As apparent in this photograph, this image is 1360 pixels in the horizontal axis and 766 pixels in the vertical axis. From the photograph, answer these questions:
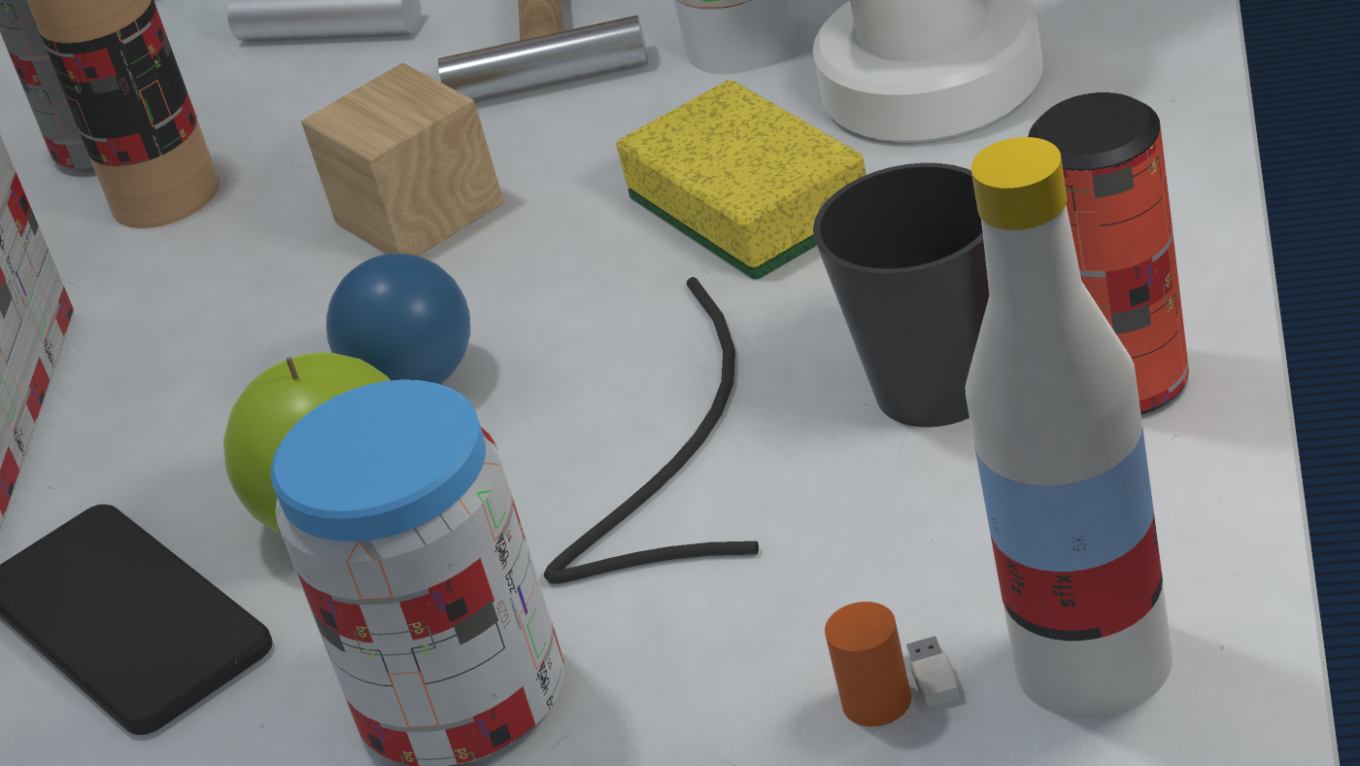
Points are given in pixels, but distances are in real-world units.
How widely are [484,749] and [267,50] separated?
2.073 feet

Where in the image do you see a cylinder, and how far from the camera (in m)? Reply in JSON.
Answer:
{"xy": [867, 663], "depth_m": 1.018}

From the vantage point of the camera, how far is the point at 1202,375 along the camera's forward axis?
1163 millimetres

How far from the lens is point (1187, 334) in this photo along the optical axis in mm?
1187

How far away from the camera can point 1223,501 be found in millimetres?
1098

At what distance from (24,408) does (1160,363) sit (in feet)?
1.780

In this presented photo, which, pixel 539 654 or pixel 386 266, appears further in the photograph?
pixel 386 266

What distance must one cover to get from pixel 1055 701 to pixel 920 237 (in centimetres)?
24.9

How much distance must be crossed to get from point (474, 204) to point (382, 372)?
166 mm

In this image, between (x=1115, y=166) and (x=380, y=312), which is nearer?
(x=1115, y=166)

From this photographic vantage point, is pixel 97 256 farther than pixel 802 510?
Yes

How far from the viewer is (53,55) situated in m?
1.385

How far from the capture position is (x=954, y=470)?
114.8cm

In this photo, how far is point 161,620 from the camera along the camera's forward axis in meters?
1.163

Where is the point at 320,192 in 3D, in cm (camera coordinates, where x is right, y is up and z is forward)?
(-19.0, 10.0, 143.1)

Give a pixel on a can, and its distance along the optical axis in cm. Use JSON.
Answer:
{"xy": [1124, 229], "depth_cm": 109.0}

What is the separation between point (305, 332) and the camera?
1.330 metres

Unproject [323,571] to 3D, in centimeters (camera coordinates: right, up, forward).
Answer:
(-13.2, -7.0, 100.8)

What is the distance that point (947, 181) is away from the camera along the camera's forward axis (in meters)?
1.166
